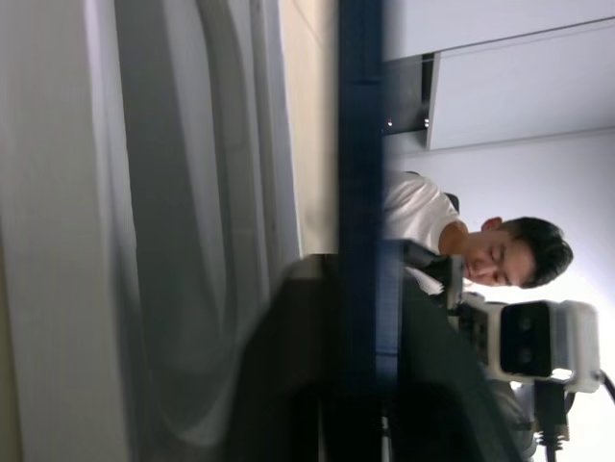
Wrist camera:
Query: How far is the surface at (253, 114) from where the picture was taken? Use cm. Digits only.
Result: 14.4
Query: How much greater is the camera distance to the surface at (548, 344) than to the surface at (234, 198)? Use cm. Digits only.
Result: 6.7
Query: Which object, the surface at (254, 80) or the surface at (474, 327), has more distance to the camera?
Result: surface at (474, 327)
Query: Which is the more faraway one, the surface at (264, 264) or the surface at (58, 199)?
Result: surface at (264, 264)
